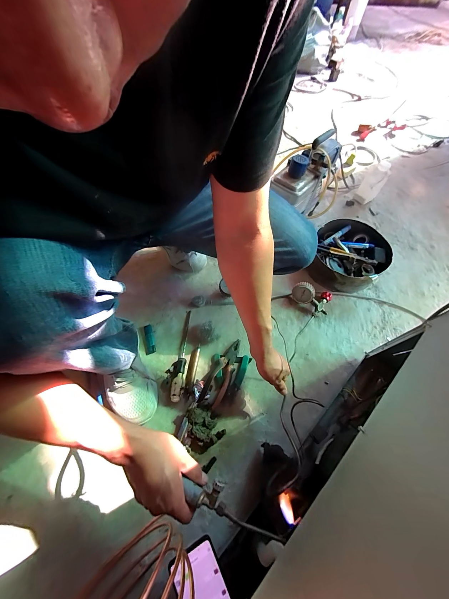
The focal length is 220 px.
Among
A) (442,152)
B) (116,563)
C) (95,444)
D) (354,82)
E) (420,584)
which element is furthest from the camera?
(354,82)

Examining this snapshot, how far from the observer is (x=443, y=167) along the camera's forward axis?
116.3cm

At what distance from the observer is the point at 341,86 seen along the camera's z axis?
1.53 metres

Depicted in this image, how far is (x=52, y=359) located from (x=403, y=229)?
1163 millimetres

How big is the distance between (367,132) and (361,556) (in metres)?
1.72

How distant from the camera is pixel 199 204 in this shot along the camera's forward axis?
0.47 meters

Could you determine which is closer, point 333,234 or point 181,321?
point 181,321

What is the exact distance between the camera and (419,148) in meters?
1.18

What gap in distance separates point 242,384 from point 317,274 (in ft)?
1.39

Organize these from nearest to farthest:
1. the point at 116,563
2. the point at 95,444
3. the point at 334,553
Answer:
the point at 95,444 → the point at 116,563 → the point at 334,553

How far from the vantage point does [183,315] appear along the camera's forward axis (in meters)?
0.69

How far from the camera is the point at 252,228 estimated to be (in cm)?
33.8

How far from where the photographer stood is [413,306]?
71.0 cm

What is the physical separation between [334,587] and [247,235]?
34.22 inches

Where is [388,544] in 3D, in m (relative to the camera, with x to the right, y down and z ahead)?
(0.399, 0.596, 0.541)

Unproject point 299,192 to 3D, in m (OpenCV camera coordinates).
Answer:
(0.244, -0.347, 0.721)

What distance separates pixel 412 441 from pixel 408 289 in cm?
46.4

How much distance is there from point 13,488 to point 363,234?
1159mm

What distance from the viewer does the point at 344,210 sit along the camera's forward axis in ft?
3.12

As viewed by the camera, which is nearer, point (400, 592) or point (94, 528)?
point (94, 528)

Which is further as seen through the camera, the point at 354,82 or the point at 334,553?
the point at 354,82

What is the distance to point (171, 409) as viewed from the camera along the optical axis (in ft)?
1.84

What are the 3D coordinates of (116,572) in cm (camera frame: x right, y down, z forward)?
(-20.0, 50.8, 41.4)
